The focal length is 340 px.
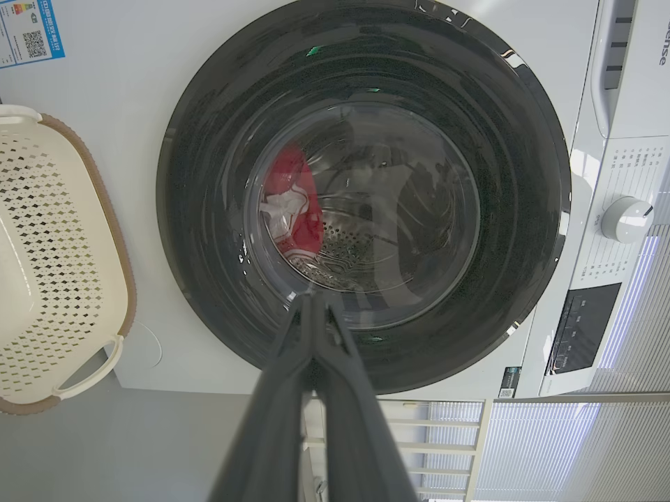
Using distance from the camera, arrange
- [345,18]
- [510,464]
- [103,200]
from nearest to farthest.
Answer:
[345,18]
[103,200]
[510,464]

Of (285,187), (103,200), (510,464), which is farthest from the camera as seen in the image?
(510,464)

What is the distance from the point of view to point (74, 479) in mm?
481

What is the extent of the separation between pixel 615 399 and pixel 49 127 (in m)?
1.981

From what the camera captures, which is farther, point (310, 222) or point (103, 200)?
point (310, 222)

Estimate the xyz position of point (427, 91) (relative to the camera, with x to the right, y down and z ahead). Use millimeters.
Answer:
(89, -154, 324)

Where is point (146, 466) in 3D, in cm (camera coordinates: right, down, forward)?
(-37.7, 43.2, 65.6)

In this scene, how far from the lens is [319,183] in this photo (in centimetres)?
49.4

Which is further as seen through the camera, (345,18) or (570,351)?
(570,351)

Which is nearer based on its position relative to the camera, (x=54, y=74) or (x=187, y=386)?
(x=54, y=74)

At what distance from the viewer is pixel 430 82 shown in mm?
317

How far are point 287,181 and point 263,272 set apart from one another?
138 millimetres

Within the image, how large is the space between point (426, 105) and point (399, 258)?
0.199 metres

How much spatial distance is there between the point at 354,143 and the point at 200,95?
195mm

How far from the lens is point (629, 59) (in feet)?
1.032

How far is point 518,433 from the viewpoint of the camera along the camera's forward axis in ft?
4.857

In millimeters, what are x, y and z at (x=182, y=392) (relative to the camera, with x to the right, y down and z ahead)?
(-366, 342, 800)

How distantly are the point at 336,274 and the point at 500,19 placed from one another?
0.354 m

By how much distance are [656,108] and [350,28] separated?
1.041ft

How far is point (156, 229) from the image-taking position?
418 mm

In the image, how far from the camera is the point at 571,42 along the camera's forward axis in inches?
11.98

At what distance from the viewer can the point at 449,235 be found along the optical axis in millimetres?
412

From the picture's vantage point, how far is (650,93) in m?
0.324
